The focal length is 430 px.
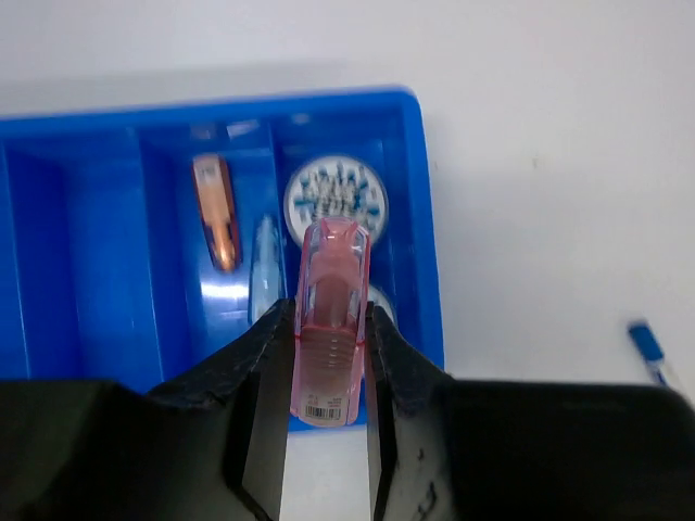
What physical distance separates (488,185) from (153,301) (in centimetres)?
25.8

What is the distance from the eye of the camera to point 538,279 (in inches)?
13.39

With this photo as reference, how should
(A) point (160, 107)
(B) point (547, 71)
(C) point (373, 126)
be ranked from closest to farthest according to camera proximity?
(A) point (160, 107) → (C) point (373, 126) → (B) point (547, 71)

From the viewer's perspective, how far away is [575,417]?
33 mm

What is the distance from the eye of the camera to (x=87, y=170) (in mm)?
315

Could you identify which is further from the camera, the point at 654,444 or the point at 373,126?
the point at 373,126

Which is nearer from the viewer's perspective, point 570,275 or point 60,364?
point 60,364

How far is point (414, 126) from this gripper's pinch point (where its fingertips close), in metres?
0.148

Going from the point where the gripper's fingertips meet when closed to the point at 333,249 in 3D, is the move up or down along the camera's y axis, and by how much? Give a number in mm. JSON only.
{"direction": "up", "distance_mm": 22}

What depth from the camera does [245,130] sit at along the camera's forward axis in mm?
275

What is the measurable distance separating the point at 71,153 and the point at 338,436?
282 mm

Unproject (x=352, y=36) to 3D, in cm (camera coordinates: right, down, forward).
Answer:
(0.4, -17.6, 32.7)

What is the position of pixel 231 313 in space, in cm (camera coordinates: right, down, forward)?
(-8.8, 3.7, 32.3)

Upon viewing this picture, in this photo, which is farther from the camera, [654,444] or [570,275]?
[570,275]

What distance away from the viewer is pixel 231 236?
309 millimetres

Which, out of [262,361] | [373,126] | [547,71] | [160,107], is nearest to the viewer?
[262,361]

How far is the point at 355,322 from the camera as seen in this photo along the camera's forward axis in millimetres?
136

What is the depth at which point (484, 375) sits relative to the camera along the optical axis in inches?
13.36

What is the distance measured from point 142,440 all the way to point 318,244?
111mm

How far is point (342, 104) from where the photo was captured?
249 mm

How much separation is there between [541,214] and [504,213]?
0.030 meters

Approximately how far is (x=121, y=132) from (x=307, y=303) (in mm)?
195

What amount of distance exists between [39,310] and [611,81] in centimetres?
45.8

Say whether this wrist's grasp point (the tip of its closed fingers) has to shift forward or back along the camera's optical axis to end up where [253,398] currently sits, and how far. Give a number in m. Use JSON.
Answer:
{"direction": "back", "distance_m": 0.073}

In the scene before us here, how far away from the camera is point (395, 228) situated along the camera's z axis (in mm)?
293

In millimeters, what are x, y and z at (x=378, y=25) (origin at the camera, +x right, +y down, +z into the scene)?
(24, -185, 328)

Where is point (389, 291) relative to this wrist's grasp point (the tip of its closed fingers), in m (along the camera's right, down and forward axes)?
(0.037, 0.003, 0.165)
